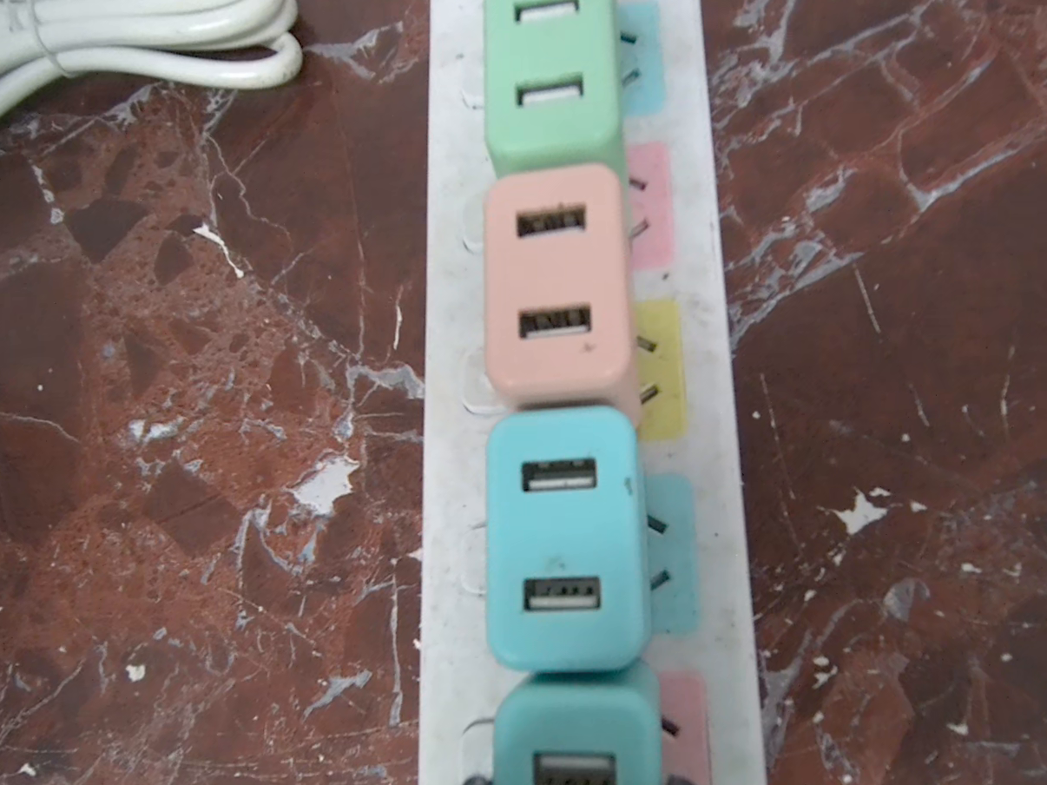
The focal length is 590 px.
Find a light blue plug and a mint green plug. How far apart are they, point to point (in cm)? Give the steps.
Light blue plug: at (563, 533), depth ~ 9.3 cm
Mint green plug: at (548, 64), depth ~ 11.2 cm
Gap across the image ~ 8.2 cm
Depth gap = 11.2 - 9.3 = 1.9 cm
Distance = sqrt(gap across the image**2 + depth gap**2) = sqrt(8.2**2 + 1.9**2) = 8.4 cm
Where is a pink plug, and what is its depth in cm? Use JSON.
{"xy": [552, 279], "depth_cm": 10.2}
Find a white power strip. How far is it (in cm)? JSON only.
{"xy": [446, 307], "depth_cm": 15.8}
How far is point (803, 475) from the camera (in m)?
0.166
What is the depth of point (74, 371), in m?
0.204
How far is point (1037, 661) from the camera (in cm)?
15.0
